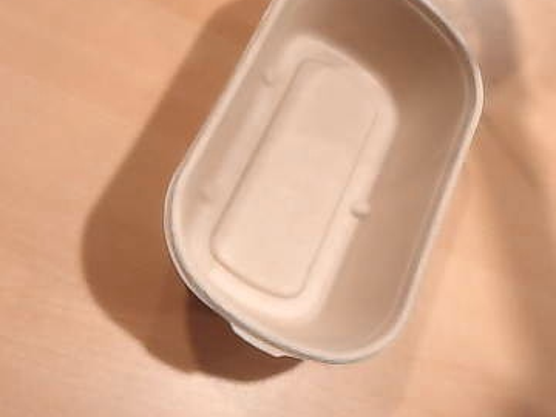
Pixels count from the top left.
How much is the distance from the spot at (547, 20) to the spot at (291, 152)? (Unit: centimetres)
Approx. 22.0 cm.

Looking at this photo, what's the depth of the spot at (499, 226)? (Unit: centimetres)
Approx. 39.0 cm.

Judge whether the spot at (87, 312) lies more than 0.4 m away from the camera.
No.

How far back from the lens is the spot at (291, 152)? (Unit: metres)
Approx. 0.343 m.

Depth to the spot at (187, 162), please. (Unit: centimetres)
Approx. 26.7 cm.

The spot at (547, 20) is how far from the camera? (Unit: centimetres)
Approx. 44.7 cm.

